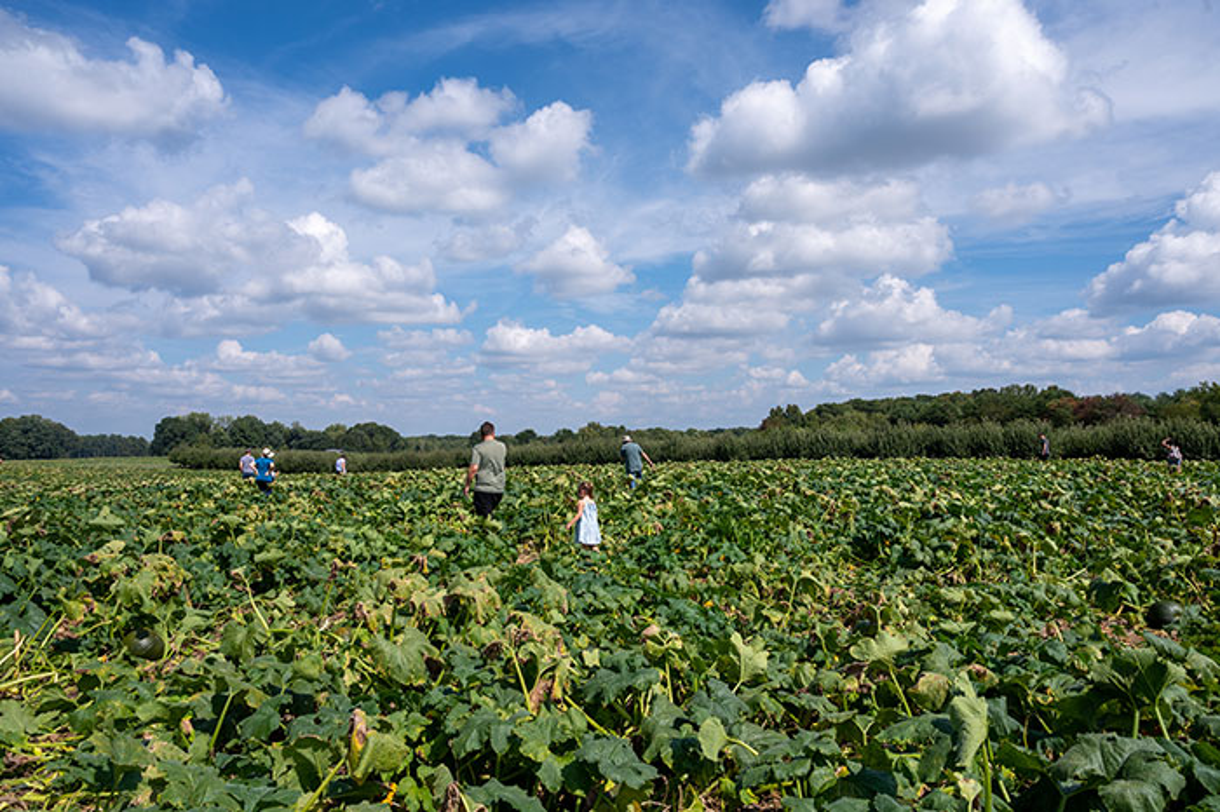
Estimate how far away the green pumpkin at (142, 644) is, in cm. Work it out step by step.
Edges: (123, 643), (165, 643)
Physical span ≈ 33.4 cm
Span in the image = 165 - 123 = 42 px
Focal length ≈ 700 px
Depth = focal length × physical span / span in the image = 700 × 33.4 / 42 = 556.7 cm
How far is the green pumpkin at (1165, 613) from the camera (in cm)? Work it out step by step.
Edges: (1144, 614), (1181, 614)
Physical span ≈ 35.1 cm
Span in the image = 1181 - 1144 = 37 px
Depth = focal length × physical span / span in the image = 700 × 35.1 / 37 = 664.1 cm
